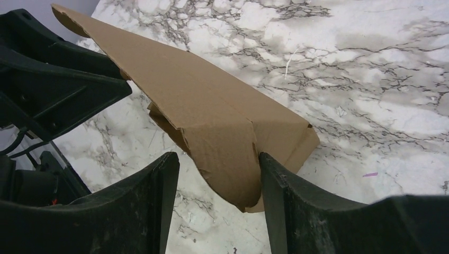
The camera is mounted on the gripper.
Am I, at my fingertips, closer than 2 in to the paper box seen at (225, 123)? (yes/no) Yes
